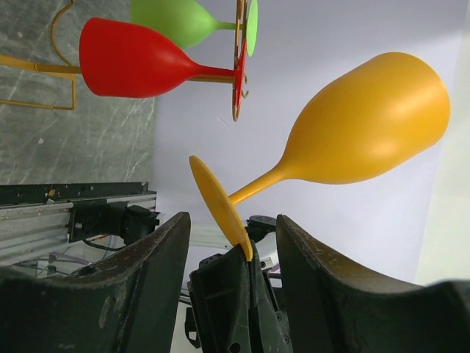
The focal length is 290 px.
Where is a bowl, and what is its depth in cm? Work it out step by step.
Location: (367, 121)
Edge pixels: (211, 214), (435, 72)
Apparent span = √((435 - 211)² + (214 - 72)²) = 265 px
Real span ≈ 17.4 cm
Depth = focal length · real span / apparent span = 290 · 17.4 / 265 = 19.0 cm
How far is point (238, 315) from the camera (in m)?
0.19
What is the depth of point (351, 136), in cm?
18.0
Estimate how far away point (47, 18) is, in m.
0.46
